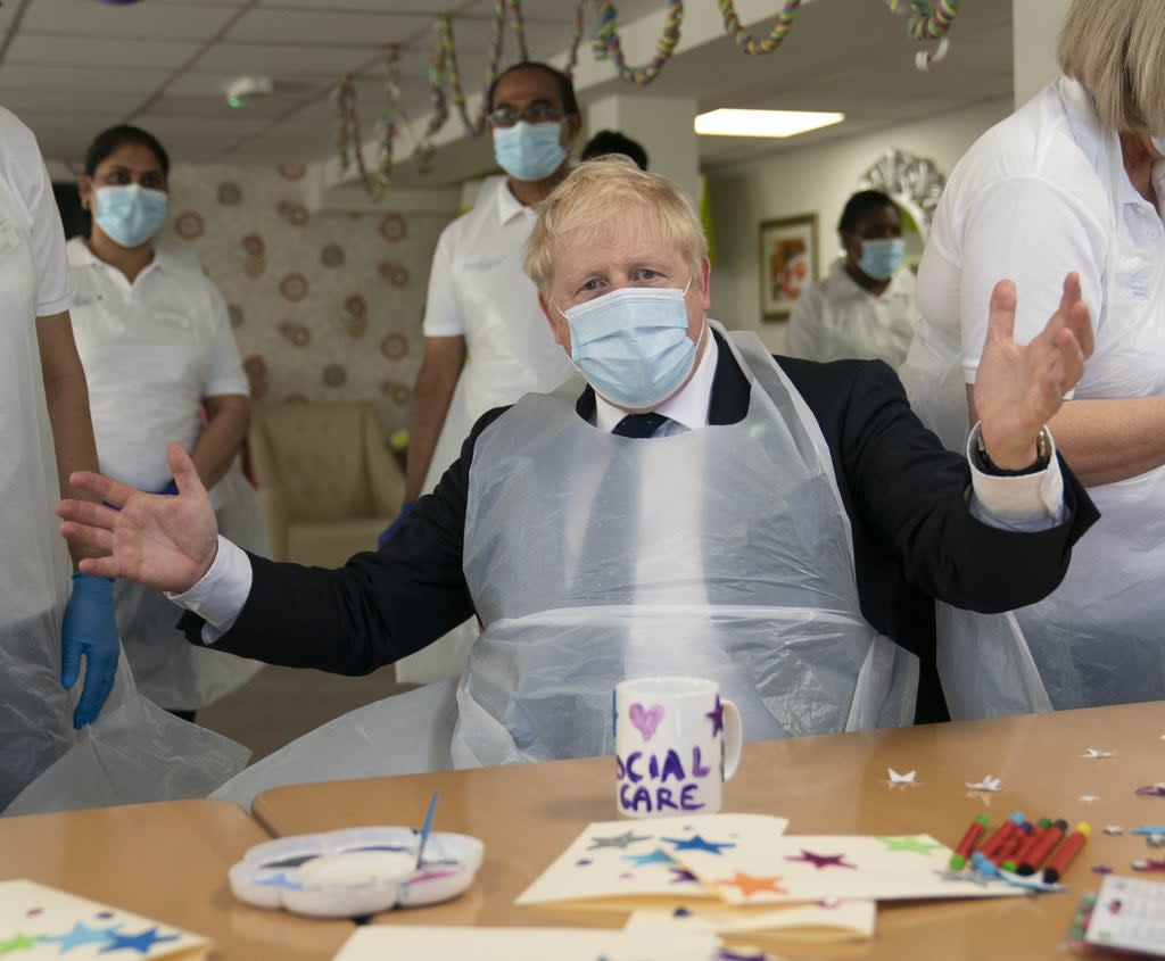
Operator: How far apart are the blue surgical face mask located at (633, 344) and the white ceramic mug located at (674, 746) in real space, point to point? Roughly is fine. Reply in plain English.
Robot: ~0.6 metres
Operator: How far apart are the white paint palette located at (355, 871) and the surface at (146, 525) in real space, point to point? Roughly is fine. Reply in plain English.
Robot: ~0.6 metres
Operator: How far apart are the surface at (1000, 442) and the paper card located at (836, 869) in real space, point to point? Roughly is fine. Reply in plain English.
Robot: ~0.4 metres
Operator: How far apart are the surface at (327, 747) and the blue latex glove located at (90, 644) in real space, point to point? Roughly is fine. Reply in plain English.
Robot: ~0.4 metres
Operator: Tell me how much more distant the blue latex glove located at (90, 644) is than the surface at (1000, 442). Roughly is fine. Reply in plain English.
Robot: Approximately 0.6 metres.
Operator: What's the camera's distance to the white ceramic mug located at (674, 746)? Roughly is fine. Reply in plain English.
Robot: Around 1.7 metres.
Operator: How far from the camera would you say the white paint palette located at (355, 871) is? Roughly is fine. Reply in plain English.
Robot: Its depth is about 1.6 metres.
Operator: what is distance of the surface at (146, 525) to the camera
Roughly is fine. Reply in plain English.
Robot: Depth: 2.1 metres.
